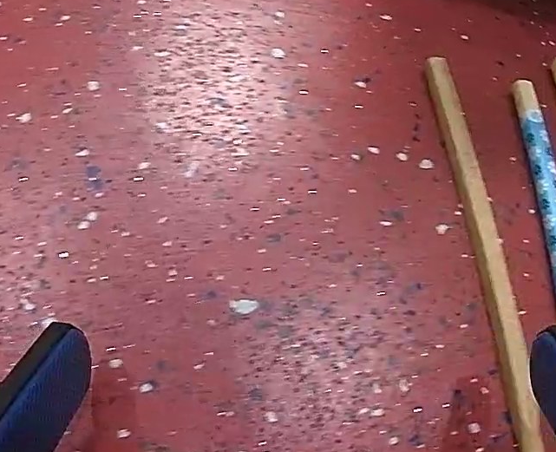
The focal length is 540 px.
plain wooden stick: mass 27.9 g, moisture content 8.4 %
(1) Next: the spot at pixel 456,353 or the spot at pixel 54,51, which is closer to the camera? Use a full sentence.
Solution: Comparing how far the spot at pixel 456,353 and the spot at pixel 54,51 are from the camera, the nearer is the spot at pixel 456,353.
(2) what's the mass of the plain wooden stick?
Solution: it's 27.9 g
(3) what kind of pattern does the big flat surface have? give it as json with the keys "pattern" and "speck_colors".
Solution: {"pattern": "speckled", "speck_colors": ["white", "dark blue"]}
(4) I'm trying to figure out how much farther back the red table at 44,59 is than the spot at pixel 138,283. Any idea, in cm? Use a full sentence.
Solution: Along the optical axis, the red table at 44,59 lies beyond the spot at pixel 138,283 by 2.6 centimeters.
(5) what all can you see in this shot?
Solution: a red speckled surface, a plain wooden stick, a blue patterned stick, a sliver of something tan at the right edge, and two dark blue gripper fingers.
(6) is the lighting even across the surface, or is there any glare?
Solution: there's a bit of glare near the top, left of centre, so it's not totally even.
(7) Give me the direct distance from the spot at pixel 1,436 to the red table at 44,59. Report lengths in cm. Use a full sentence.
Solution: The estimated distance from the red table at 44,59 to the spot at pixel 1,436 is 12.9 centimeters.
